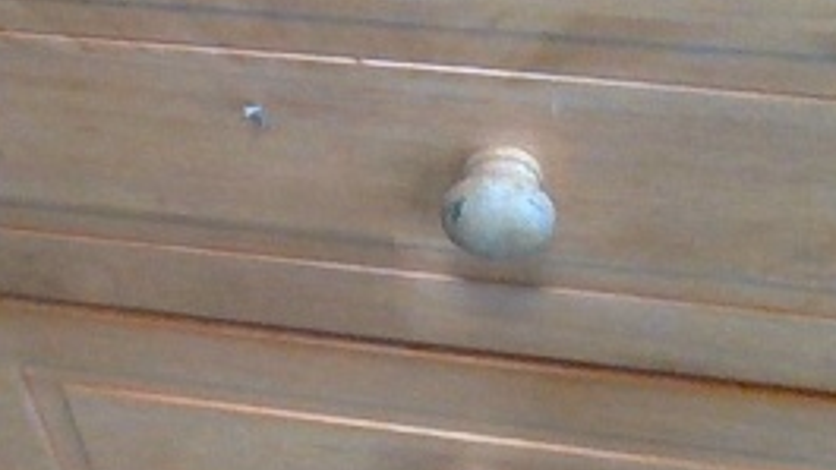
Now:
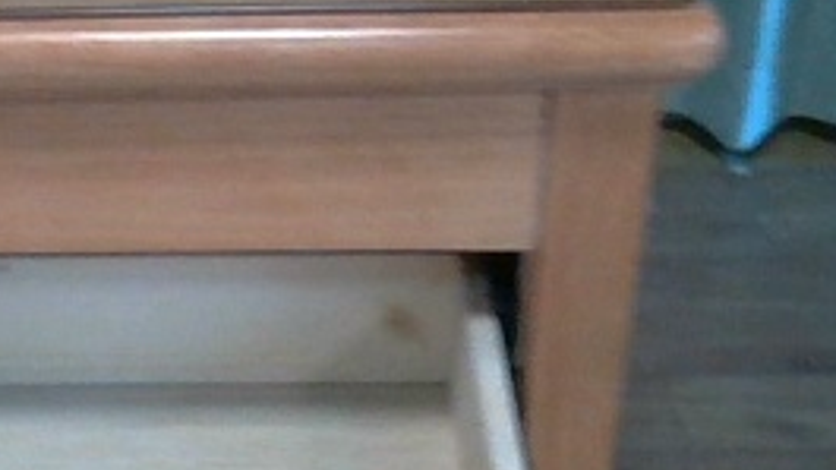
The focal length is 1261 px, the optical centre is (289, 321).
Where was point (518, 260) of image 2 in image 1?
out of view
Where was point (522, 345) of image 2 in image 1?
out of view
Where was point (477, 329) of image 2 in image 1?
out of view
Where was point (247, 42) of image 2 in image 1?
out of view
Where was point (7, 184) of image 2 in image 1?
out of view
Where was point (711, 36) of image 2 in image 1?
out of view
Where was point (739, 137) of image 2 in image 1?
out of view
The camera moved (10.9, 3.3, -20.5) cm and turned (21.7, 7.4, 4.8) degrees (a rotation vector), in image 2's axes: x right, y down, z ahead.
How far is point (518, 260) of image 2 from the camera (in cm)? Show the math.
In image 1: out of view, so can't triangulate
Depth ≈ 48.1 cm
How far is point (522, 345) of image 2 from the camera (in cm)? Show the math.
In image 1: out of view, so can't triangulate
Depth ≈ 47.4 cm
